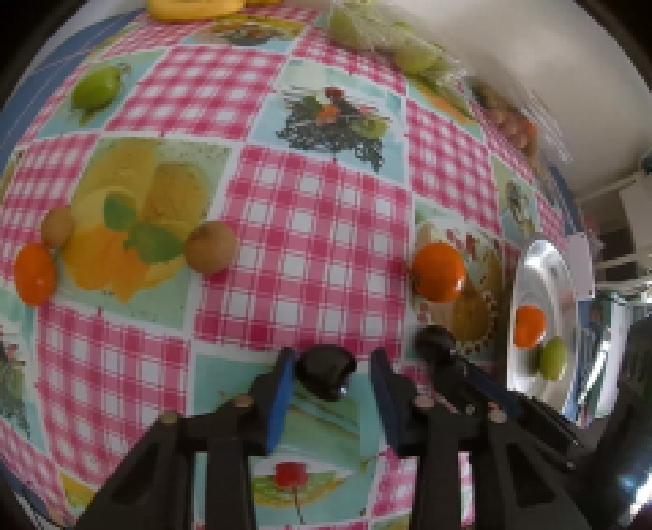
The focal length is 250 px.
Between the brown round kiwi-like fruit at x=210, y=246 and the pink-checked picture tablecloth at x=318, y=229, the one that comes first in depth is the brown round kiwi-like fruit.
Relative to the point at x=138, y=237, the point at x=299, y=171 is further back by 37 millimeters.
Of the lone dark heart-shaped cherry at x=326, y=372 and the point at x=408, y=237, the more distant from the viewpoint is the point at x=408, y=237.
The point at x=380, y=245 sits 158 millimeters from the camera.
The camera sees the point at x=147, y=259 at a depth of 110 millimeters.
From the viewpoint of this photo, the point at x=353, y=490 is 126 millimeters away.
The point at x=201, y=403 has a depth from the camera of 109 millimeters.
